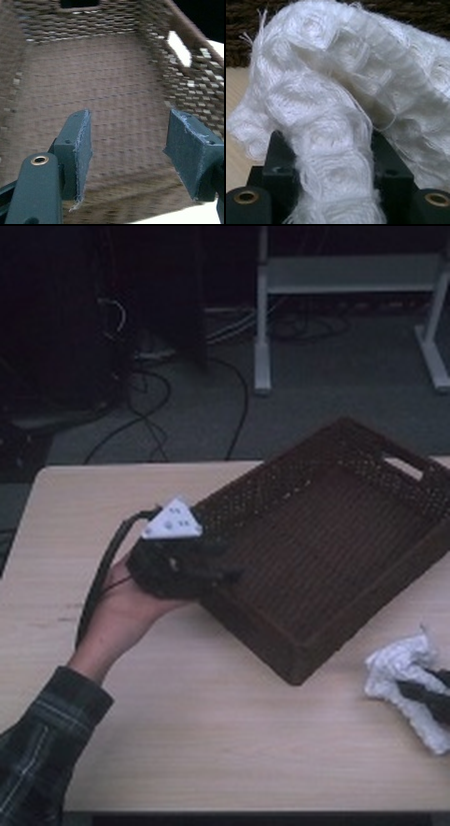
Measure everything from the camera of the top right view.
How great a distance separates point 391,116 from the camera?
0.097 m

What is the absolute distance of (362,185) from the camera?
7.5 cm

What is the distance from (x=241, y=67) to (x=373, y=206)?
0.509 ft

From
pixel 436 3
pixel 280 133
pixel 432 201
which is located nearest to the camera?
pixel 432 201

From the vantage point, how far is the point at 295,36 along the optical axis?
86 mm

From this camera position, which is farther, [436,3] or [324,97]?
[436,3]

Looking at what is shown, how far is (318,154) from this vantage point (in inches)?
3.16

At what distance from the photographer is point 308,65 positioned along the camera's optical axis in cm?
9.0

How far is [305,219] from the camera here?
0.236ft

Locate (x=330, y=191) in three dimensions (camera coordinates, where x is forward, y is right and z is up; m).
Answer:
(0.074, -0.002, -0.020)

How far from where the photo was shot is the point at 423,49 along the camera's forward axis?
9.6 cm

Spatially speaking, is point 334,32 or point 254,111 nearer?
point 334,32

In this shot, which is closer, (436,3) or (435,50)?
(435,50)

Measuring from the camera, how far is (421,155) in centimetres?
10.2

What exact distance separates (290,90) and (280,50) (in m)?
0.012

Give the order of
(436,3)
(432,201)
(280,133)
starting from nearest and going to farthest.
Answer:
(432,201) < (280,133) < (436,3)

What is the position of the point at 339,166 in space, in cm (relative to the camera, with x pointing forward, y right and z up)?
(7.7, 0.0, -1.4)

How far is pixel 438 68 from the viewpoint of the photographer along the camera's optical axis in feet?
0.319

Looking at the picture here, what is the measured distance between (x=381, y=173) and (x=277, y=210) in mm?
28

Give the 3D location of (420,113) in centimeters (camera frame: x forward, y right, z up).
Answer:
(9.5, 2.4, -0.1)

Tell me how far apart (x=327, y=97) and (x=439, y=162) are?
0.141 feet

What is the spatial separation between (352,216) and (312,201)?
0.034 ft

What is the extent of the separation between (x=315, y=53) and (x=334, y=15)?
1.1 centimetres
